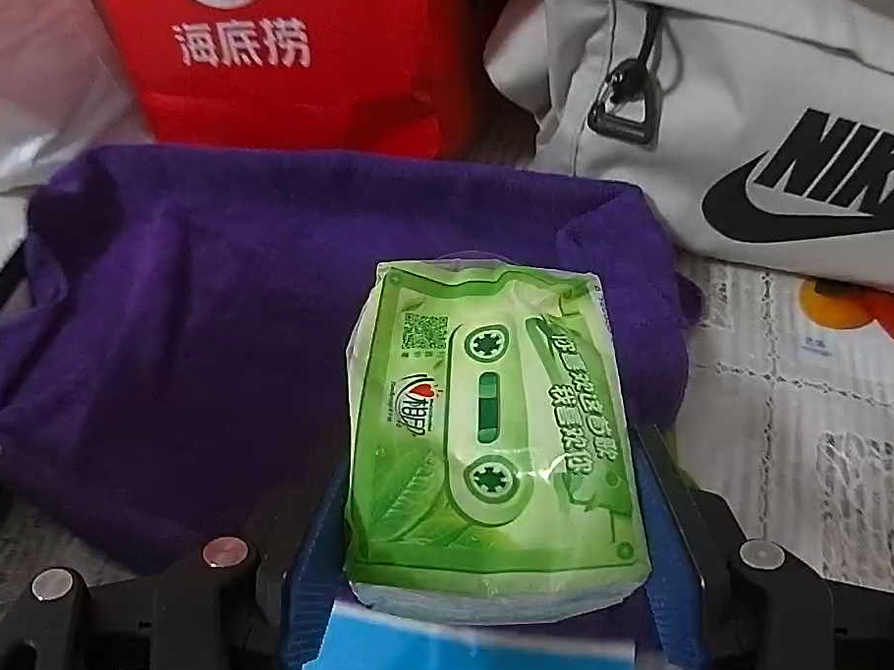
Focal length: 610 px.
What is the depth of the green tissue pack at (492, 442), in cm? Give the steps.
True span ≈ 5.0 cm
Edge pixels: (352, 442), (628, 442)
Span in pixels = 628 − 352 = 276 px
Distance from the camera = focal length × true span ÷ span in pixels = 610 × 5.0 ÷ 276 = 11.1 cm
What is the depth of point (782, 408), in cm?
24.2
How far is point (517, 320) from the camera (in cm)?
12.5
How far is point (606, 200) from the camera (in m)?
0.275
